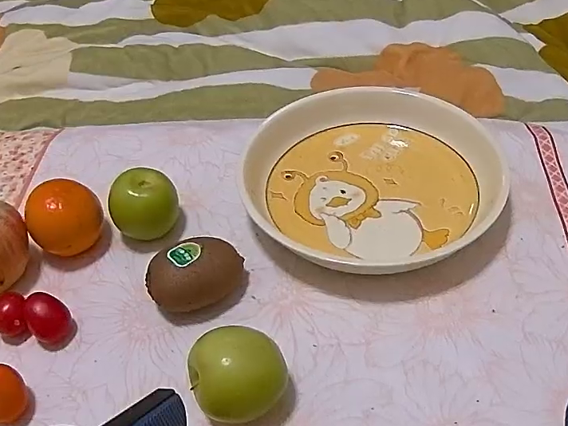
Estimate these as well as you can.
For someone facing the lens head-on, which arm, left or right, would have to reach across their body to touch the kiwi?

Left

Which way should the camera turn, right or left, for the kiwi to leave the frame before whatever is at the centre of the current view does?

Right

